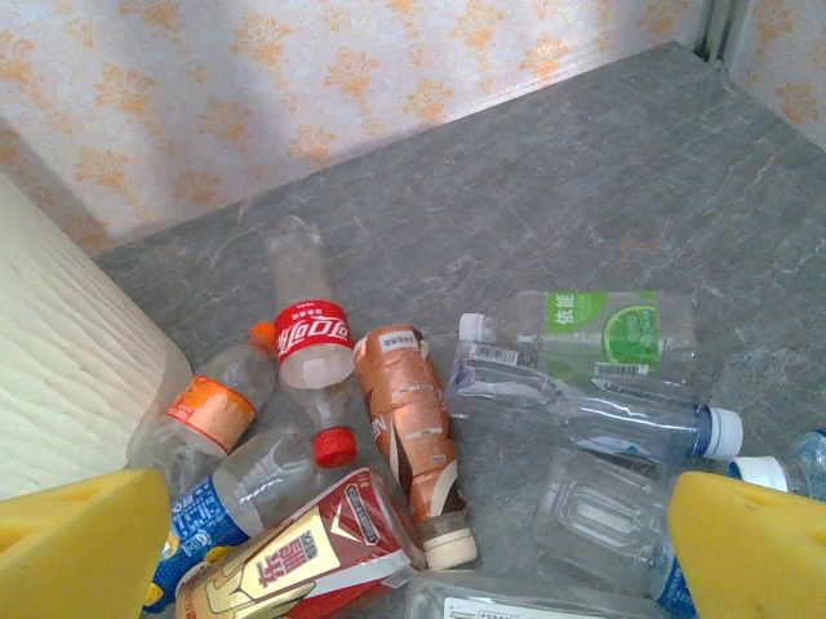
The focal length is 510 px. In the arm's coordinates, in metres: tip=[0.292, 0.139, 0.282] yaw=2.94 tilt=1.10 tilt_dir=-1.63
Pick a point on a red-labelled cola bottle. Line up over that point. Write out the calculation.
Red-labelled cola bottle: pixel (310, 342)
Where the gripper would land: (527, 604)
Offset right in the image ≈ -0.141 m
Offset up in the image ≈ 0.175 m
Image right, in the arm's axes = (cos(yaw), sin(yaw)) = (cos(2.94), sin(2.94)) = (-0.980, 0.200)
Image up, in the arm's axes = (-sin(yaw), cos(yaw)) = (-0.200, -0.980)
Move = offset right * image right + offset up * image up = -0.141 * (-0.980, 0.200) + 0.175 * (-0.200, -0.980) = (0.103, -0.200) m
New position = tip + move = (0.292, 0.139) + (0.103, -0.200) = (0.395, -0.061) m
Distance to move = sqrt(0.103^2 + (-0.200)^2) = 0.225 m
Lined up before moving (within 0.02 m)? 0.225 >= 0.02, so no
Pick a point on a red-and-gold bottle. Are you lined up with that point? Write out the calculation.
Red-and-gold bottle: pixel (303, 561)
Where the gripper would land: (527, 604)
Offset right in the image ≈ -0.124 m
Offset up in the image ≈ 0.023 m
Image right, in the arm's axes = (cos(yaw), sin(yaw)) = (cos(2.94), sin(2.94)) = (-0.980, 0.200)
Image up, in the arm's axes = (-sin(yaw), cos(yaw)) = (-0.200, -0.980)
Move = offset right * image right + offset up * image up = -0.124 * (-0.980, 0.200) + 0.023 * (-0.200, -0.980) = (0.117, -0.047) m
New position = tip + move = (0.292, 0.139) + (0.117, -0.047) = (0.409, 0.092) m
Distance to move = sqrt(0.117^2 + (-0.047)^2) = 0.126 m
Lined up (within 0.02 m)? 0.126 >= 0.02, so no
